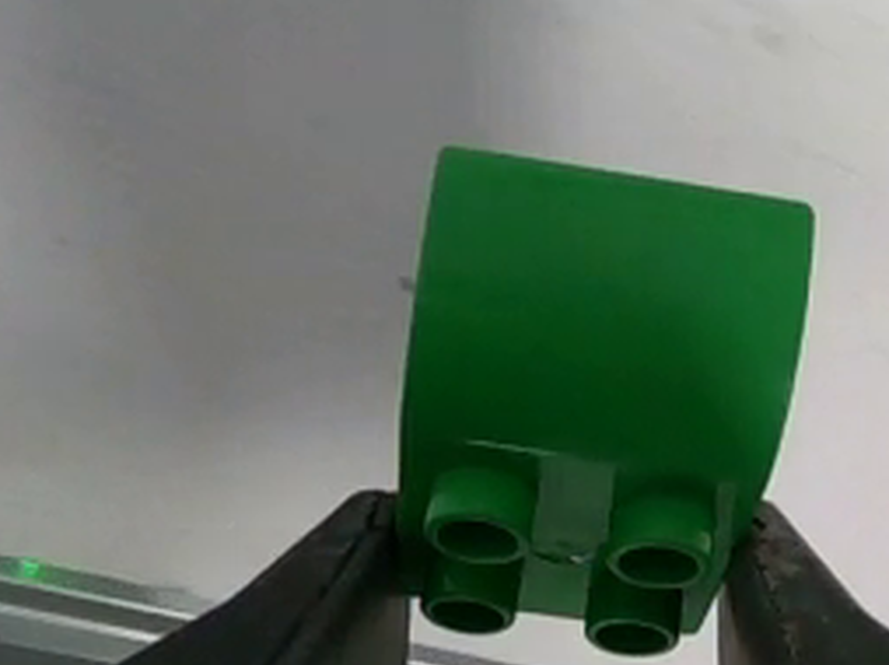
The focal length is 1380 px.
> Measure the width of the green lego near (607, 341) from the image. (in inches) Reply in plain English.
The green lego near (607, 341) is approximately 1.2 inches in width.
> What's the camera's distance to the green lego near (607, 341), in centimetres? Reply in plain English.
In camera coordinates, the green lego near (607, 341) has a depth of 11.0 centimetres.
